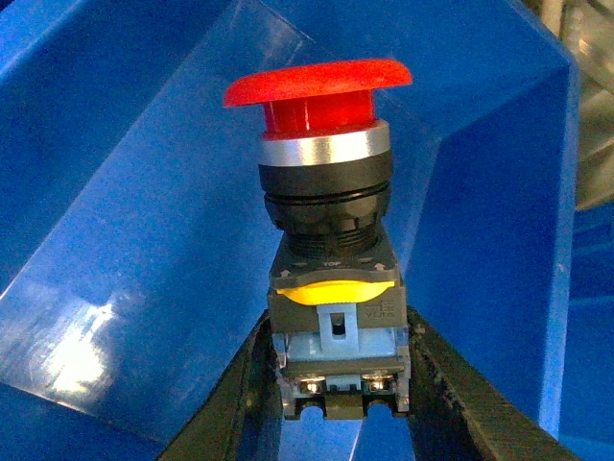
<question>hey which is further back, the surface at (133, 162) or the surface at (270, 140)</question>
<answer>The surface at (133, 162).</answer>
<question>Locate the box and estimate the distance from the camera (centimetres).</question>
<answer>(126, 221), 31.1 cm</answer>
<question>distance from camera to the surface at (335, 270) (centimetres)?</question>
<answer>About 7.4 cm.</answer>
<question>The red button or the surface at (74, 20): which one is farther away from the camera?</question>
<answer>The surface at (74, 20).</answer>
